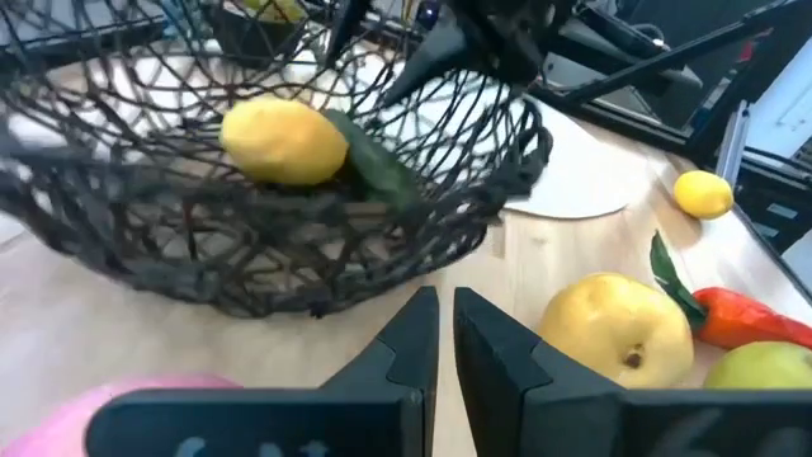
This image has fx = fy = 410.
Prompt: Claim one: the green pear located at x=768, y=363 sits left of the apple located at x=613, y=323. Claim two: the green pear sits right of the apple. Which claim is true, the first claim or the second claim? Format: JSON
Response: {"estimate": "the second claim"}

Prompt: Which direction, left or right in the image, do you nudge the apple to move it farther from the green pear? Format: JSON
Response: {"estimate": "left"}

